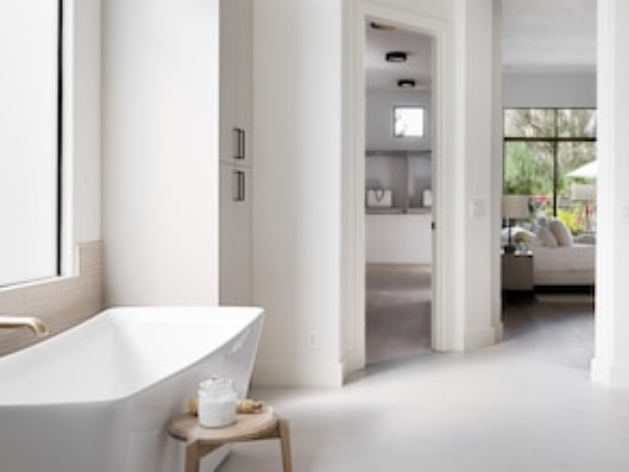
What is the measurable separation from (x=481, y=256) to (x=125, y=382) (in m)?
2.70

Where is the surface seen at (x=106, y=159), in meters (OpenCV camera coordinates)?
(-0.99, -0.38, 3.57)

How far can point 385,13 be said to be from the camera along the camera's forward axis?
4.29 metres

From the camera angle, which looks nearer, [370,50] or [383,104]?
[370,50]

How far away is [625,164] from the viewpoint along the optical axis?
356 centimetres

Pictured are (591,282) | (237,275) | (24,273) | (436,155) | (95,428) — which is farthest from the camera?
(591,282)

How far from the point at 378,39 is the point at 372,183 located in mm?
3433

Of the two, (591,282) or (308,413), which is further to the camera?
(591,282)

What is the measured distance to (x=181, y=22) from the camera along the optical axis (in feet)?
11.4

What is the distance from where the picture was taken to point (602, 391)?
3.59 meters

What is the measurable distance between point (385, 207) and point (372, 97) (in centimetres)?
173

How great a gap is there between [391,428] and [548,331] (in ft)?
8.37

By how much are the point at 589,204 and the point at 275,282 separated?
686 centimetres

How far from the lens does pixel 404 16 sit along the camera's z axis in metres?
4.38

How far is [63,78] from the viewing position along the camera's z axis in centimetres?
334

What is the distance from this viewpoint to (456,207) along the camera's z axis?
4633 mm

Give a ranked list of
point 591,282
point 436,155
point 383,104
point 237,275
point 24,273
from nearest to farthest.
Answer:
point 24,273, point 237,275, point 436,155, point 591,282, point 383,104

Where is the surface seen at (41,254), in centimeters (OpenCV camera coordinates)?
(-115, 7, 326)

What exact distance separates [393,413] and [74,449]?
6.30 ft

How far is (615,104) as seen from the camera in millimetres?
3572

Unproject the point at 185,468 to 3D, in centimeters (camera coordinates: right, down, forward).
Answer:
(-36, 68, 214)

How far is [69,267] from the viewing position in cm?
337

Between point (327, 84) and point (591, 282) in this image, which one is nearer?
point (327, 84)
